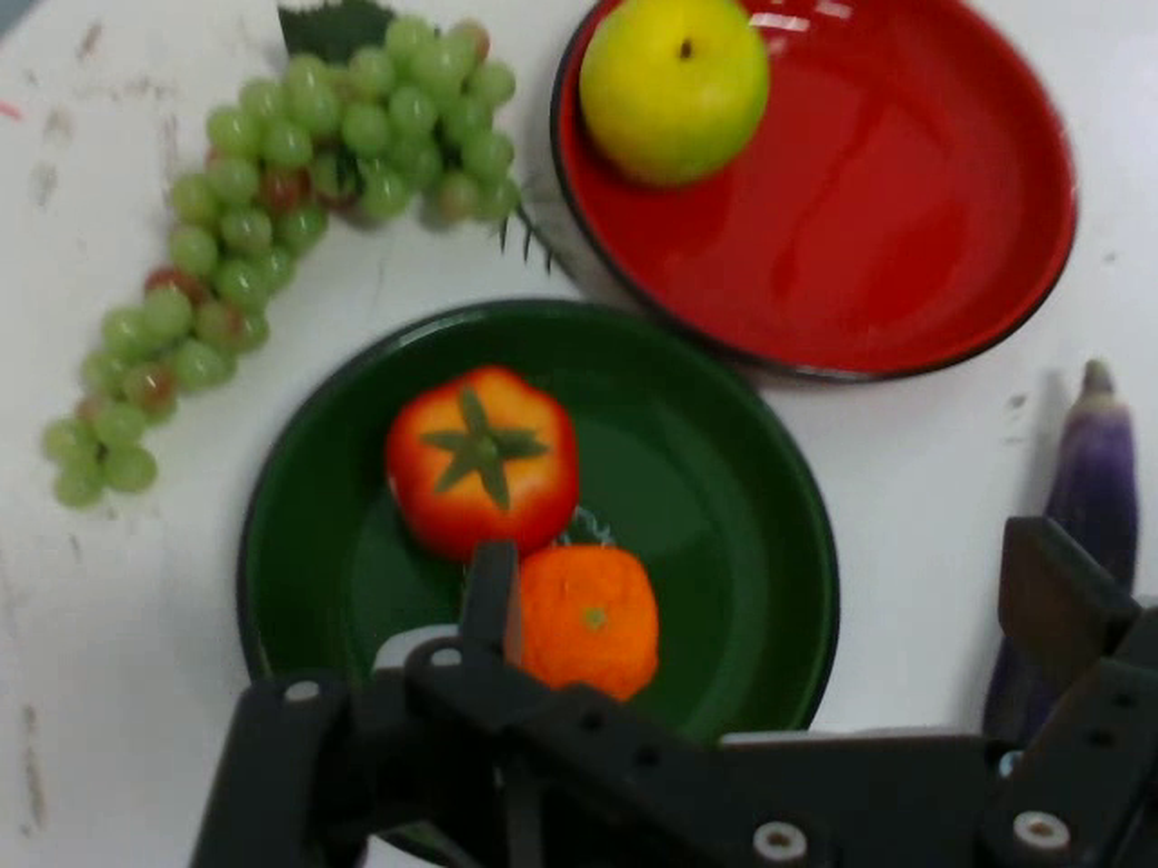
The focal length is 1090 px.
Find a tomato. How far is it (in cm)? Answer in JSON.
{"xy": [480, 451], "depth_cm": 38.6}
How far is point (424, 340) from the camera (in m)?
0.432
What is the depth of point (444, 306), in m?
0.473
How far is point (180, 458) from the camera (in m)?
0.432
